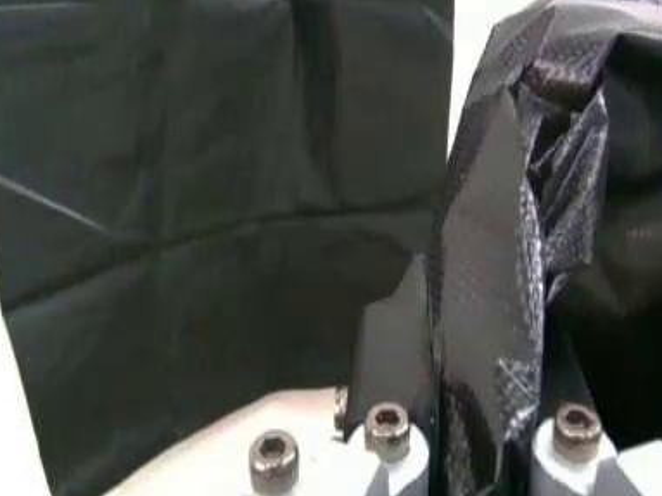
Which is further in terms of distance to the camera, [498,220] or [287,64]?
[287,64]

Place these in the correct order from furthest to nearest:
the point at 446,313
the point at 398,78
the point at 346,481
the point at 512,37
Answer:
the point at 398,78, the point at 512,37, the point at 446,313, the point at 346,481

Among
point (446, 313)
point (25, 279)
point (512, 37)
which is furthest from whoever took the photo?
point (25, 279)

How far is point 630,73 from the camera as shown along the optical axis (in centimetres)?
11.4

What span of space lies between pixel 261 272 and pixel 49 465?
16.3 cm

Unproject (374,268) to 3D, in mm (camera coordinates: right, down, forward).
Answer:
(36, 12, 441)

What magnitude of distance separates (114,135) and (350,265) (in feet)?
0.577

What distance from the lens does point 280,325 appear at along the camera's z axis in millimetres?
435

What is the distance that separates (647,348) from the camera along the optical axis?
13.1 centimetres

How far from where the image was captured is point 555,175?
0.371ft

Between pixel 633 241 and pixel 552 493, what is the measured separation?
5.8cm

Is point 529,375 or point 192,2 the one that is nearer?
point 529,375

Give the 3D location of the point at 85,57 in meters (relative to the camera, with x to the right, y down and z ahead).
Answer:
(-0.132, -0.077, 0.328)

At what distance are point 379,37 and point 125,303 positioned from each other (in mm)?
214

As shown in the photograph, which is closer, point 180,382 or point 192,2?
point 192,2

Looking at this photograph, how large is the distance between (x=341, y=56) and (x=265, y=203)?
0.093 m

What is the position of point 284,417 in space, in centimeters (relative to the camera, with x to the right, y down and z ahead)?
(-3.8, 10.9, 48.1)

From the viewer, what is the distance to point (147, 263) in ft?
1.240

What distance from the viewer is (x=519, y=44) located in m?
0.125

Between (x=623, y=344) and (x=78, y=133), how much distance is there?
0.303 m

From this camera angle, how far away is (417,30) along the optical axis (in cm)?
39.4

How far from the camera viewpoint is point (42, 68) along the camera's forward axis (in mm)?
319

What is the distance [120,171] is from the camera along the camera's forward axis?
1.163 feet
